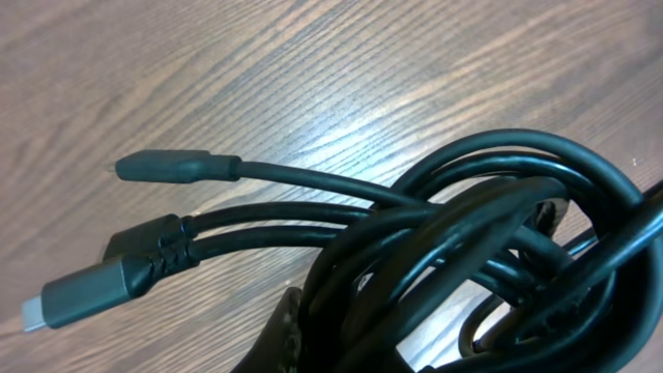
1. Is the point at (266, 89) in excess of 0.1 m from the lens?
yes
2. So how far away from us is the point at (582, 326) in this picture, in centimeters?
8.4 cm
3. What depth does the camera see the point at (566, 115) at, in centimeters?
27.0 cm
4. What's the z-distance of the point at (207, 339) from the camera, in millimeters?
249 mm
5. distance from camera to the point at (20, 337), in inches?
9.9 in
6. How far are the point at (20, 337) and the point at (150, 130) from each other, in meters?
0.182 m
